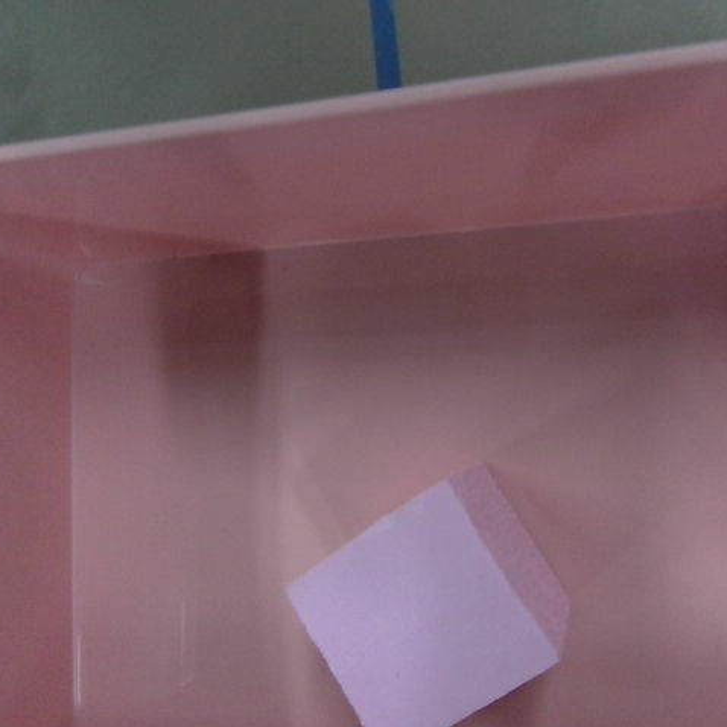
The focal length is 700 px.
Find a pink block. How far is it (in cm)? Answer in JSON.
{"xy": [440, 609], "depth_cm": 20.8}
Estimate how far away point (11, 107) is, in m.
0.328
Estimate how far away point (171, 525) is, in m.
0.297
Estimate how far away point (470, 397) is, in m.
0.271
